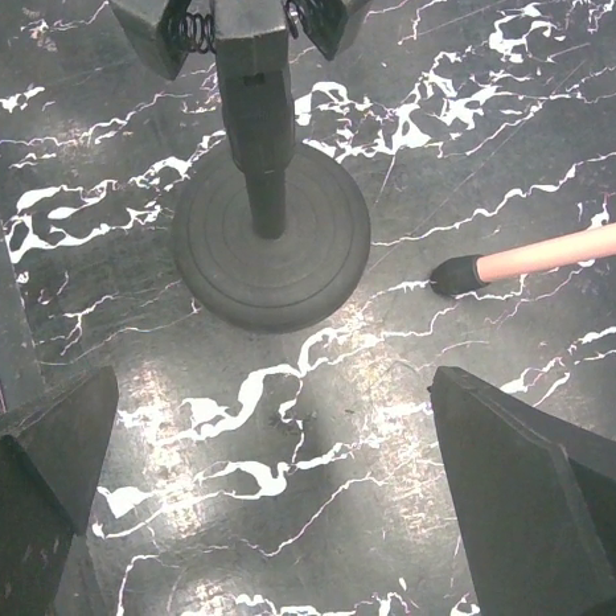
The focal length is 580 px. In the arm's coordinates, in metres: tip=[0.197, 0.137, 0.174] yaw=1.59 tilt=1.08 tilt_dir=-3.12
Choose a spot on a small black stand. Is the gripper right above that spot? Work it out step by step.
Small black stand: pixel (272, 233)
Where the gripper would land: (274, 403)
Offset right in the picture ≈ 0.000 m
Offset up in the picture ≈ 0.087 m
Picture right, in the arm's axes = (cos(yaw), sin(yaw)) = (cos(1.59), sin(1.59)) = (-0.019, 1.000)
Picture up, in the arm's axes = (-sin(yaw), cos(yaw)) = (-1.000, -0.019)
Move = offset right · picture right + offset up · picture up = 0.000 · (-0.019, 1.000) + 0.087 · (-1.000, -0.019) = (-0.087, -0.002) m
Target = tip + move = (0.197, 0.137) + (-0.087, -0.002) = (0.110, 0.135) m
Length of the move = √((-0.087)² + (-0.002)²) = 0.087 m
Lined up (within 0.02 m)? 0.087 ≥ 0.02, so no
